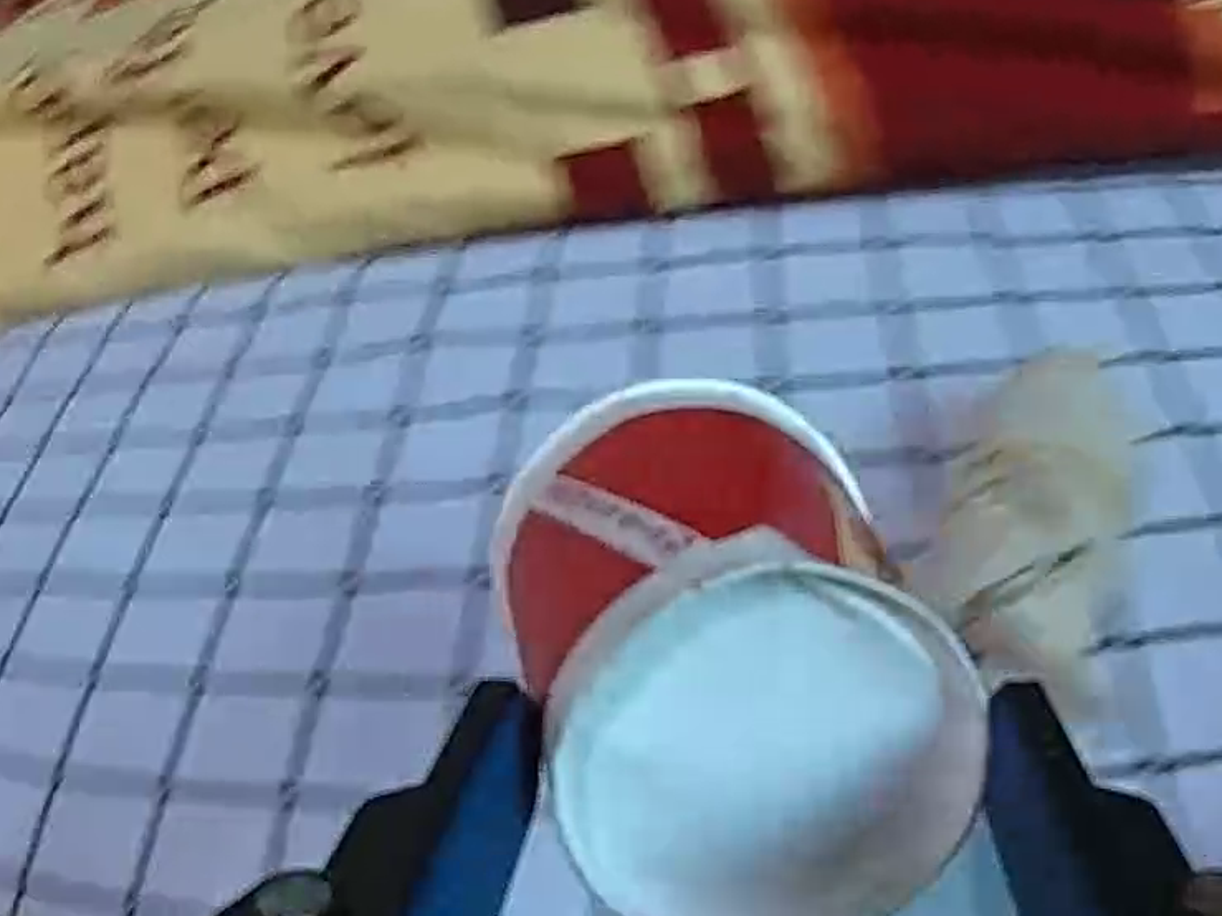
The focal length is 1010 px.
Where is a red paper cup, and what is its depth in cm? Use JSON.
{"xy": [766, 726], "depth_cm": 11.1}
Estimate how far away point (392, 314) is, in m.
0.403
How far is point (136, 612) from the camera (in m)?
0.298
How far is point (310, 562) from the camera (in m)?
0.309
